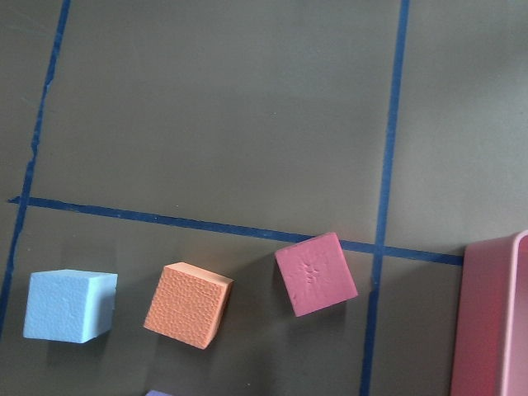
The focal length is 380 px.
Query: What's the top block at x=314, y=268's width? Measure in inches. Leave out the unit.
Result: 2.3
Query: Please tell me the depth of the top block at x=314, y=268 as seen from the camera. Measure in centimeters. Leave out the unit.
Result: 35.2
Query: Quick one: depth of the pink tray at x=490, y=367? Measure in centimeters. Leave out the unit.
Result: 31.3
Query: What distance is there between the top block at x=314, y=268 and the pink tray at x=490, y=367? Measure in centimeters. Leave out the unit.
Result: 16.3
